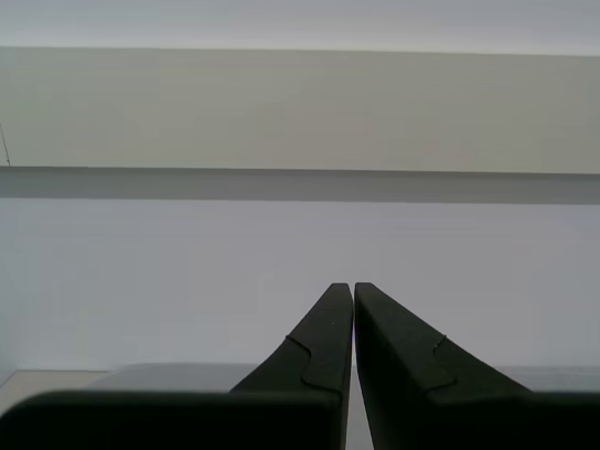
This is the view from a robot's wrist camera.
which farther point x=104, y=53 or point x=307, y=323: point x=104, y=53
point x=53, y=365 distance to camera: 23.6 inches
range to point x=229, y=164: 17.5 inches
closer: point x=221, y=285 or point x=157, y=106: point x=157, y=106
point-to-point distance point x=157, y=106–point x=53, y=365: 16.1 inches
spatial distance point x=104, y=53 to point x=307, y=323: 16.4 inches
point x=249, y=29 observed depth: 17.0 inches
